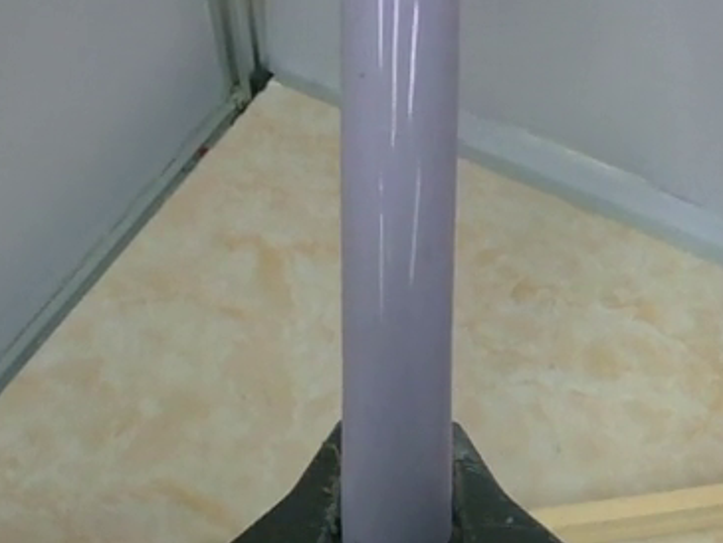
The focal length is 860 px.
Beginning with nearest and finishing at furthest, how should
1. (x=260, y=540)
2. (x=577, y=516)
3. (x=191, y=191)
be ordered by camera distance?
1. (x=260, y=540)
2. (x=577, y=516)
3. (x=191, y=191)

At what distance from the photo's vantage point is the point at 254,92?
2.435ft

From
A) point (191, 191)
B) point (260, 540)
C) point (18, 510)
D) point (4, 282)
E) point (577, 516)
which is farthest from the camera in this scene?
point (191, 191)

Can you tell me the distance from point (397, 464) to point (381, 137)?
1.41 inches

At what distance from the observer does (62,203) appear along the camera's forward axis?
61.0 cm

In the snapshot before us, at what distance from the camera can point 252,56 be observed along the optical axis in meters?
0.725

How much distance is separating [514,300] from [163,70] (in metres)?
0.311

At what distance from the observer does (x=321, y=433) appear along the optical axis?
1.740 feet

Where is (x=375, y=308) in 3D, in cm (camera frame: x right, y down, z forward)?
(0.2, 0.4, 9.4)

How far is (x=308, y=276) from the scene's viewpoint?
0.599 metres

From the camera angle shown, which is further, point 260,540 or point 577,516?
point 577,516

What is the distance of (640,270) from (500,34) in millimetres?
193

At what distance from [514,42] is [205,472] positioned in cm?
35.9

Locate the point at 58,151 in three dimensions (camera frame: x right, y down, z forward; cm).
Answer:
(-20.1, -7.9, 58.5)

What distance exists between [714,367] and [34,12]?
1.567ft

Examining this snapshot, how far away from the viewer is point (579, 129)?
63.4cm

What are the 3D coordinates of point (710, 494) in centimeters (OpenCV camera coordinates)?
(19.3, 12.3, 45.6)

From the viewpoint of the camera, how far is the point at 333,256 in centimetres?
60.9

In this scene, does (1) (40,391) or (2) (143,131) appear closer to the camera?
(1) (40,391)

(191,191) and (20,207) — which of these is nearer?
(20,207)

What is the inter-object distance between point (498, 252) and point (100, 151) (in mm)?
293

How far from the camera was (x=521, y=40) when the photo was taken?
0.604m

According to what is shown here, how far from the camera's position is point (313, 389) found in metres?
0.548
